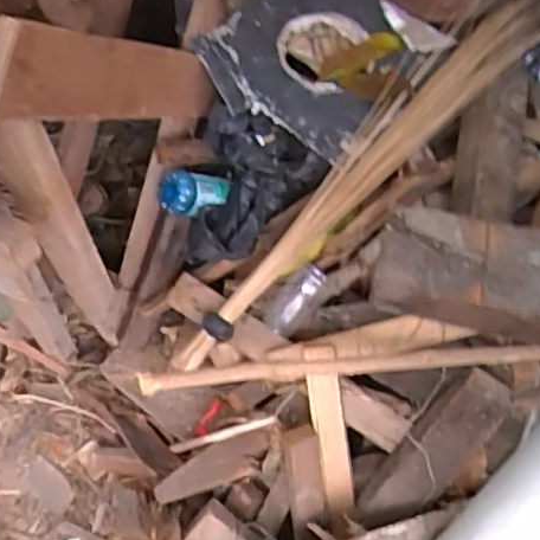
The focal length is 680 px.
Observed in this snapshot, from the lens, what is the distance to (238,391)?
0.90 m

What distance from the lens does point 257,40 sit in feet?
3.11

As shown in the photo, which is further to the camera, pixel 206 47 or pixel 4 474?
pixel 4 474

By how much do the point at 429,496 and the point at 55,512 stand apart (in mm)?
586

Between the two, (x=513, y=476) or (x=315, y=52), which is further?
(x=315, y=52)

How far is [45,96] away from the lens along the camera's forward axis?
0.60m

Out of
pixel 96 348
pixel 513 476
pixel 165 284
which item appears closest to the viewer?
pixel 513 476

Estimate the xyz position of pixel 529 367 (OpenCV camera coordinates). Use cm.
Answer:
(30.4, 11.4, 78.9)

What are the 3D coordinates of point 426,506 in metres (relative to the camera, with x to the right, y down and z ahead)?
(0.194, 0.292, 0.845)

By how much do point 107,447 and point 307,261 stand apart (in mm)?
424

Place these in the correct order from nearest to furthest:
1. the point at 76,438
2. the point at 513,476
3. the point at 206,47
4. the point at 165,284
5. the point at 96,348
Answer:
the point at 513,476 < the point at 206,47 < the point at 165,284 < the point at 76,438 < the point at 96,348

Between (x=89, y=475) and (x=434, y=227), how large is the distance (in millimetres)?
710

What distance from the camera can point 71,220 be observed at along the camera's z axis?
0.79 meters

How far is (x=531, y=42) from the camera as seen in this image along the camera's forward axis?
861mm

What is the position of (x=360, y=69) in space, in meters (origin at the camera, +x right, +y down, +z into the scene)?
(0.127, -0.282, 0.939)

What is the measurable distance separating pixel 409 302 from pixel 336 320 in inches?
10.60

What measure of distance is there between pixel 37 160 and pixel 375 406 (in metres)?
0.52

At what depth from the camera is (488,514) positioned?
0.61m

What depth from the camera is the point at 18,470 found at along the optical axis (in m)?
1.12

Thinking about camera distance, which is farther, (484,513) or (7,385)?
(7,385)

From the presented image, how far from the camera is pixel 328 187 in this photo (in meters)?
0.90

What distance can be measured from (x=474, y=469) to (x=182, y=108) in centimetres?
57.5

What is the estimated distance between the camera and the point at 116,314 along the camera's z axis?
1.01 metres
